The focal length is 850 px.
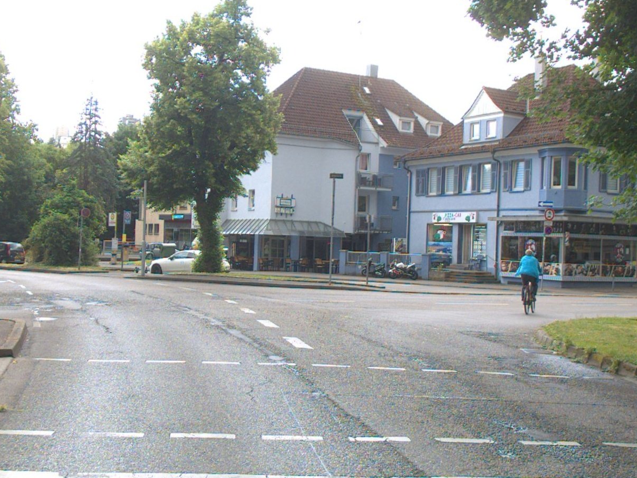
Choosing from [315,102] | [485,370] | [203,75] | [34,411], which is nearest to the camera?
[34,411]

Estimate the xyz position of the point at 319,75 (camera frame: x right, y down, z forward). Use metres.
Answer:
(0.03, -11.77, 64.29)

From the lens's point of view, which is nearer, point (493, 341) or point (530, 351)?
point (530, 351)

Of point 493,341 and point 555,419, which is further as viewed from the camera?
point 493,341

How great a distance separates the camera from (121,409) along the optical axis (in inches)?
297

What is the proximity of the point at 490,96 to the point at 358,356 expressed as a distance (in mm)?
40703

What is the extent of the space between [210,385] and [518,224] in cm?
4043

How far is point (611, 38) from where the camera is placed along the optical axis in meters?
17.3

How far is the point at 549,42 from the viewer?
1763cm

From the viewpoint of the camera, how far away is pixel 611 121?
15.2 m

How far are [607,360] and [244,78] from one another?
25.9 metres

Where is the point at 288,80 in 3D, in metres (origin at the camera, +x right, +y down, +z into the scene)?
(-2.28, -11.39, 64.50)

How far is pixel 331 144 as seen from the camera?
193 feet

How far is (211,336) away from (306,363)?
120 inches

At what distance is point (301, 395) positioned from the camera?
27.8 ft

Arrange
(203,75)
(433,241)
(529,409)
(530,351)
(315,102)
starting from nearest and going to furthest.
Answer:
(529,409)
(530,351)
(203,75)
(433,241)
(315,102)

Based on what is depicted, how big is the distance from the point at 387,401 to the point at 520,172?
4118cm

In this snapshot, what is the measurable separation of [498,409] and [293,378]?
244 centimetres

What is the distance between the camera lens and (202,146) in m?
37.0

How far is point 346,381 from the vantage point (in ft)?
31.3

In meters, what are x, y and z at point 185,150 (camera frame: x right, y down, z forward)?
(-5.95, -3.78, 37.89)

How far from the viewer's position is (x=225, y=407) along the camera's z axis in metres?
7.78
